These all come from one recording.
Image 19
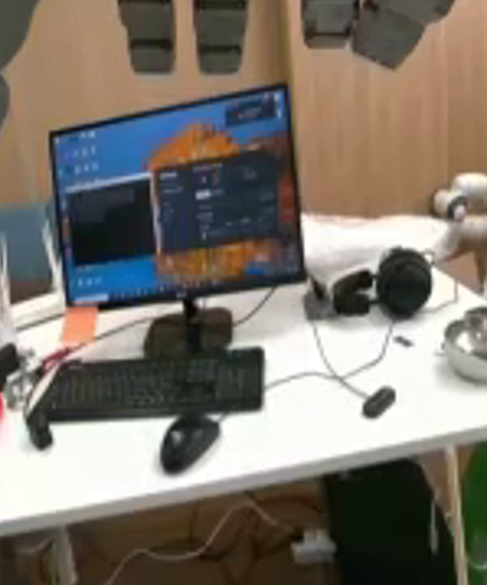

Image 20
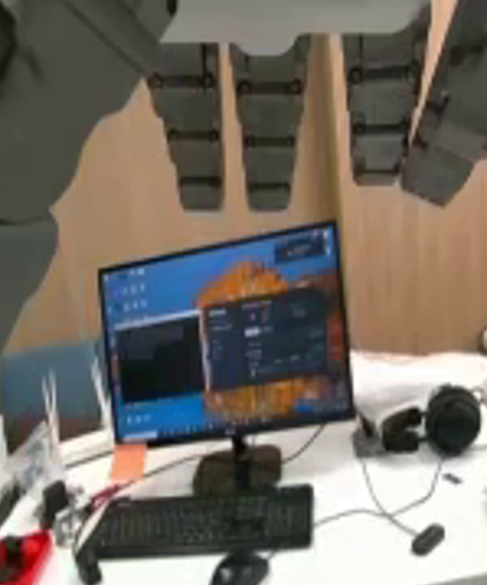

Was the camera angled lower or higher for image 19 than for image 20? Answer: lower
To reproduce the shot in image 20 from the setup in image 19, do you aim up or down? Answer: up
